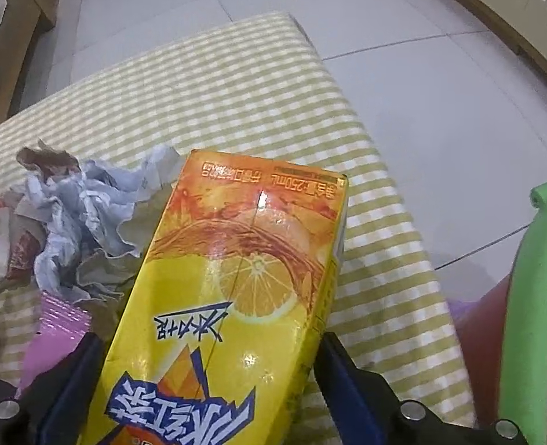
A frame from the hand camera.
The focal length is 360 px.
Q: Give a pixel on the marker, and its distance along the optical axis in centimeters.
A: not visible
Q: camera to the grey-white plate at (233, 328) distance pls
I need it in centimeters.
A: not in this picture
